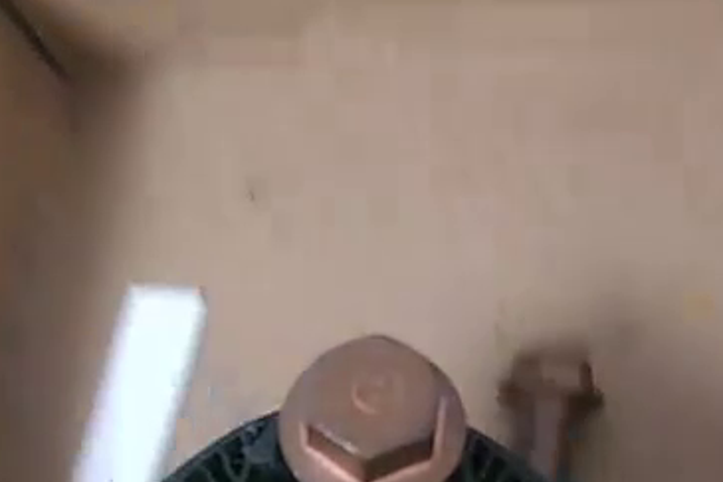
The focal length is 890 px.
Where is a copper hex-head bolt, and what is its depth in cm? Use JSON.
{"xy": [549, 391], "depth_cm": 17.4}
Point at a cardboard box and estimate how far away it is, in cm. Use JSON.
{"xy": [470, 88], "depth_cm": 22.5}
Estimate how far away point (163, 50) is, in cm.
22.7
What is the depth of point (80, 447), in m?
0.200
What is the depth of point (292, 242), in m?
0.214
